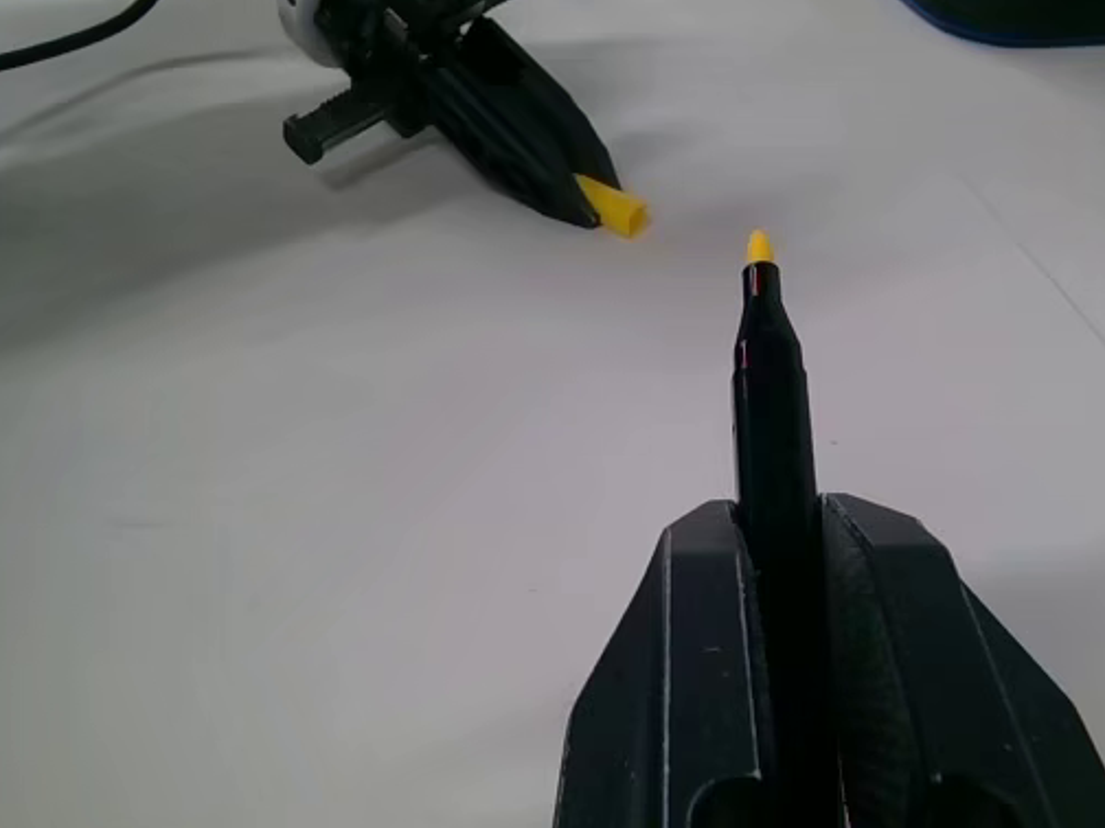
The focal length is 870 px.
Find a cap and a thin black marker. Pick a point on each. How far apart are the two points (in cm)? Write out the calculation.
Cap: at (614, 207), depth ≈ 29.4 cm
Thin black marker: at (772, 382), depth ≈ 9.9 cm
Difference across the image ≈ 8.8 cm
Depth difference = 29.4 − 9.9 = 19.5 cm
Distance = √(difference across the image² + depth difference²) = √(8.8² + 19.5²) = 21.4 cm
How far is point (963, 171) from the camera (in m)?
0.35
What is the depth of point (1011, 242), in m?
0.32
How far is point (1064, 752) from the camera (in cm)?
6.1
